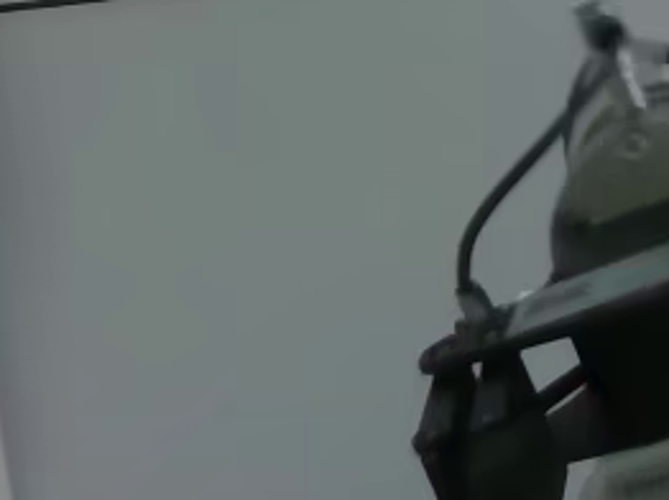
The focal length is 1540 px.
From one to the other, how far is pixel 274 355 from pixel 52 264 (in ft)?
0.429

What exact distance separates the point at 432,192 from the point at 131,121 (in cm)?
16.7

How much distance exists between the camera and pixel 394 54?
829mm

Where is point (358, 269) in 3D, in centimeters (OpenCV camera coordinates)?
(1.3, 1.1, 85.5)

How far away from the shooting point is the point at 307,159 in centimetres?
84.0

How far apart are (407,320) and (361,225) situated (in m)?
0.060

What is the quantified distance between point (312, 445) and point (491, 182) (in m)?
0.180

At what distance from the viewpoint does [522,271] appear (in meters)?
0.857

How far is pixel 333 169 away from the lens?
0.842 meters

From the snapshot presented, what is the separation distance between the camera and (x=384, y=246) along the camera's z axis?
0.853 m

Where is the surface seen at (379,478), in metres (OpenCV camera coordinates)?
(0.026, 0.130, 0.882)

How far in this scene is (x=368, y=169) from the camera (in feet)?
2.766

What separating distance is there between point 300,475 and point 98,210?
0.188m

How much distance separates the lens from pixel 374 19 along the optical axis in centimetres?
82.4

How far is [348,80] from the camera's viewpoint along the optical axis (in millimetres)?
831

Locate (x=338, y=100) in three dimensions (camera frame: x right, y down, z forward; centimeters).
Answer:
(0.2, -8.1, 83.4)

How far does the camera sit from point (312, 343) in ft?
2.833

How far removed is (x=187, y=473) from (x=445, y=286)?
178mm
